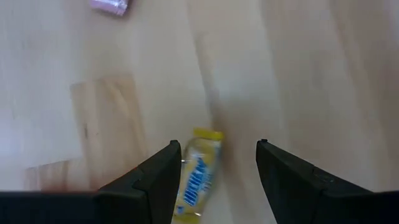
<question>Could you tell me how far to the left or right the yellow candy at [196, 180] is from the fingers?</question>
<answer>The lateral shift required before the jaws line up with the yellow candy at [196, 180] is 1.3 cm left.</answer>
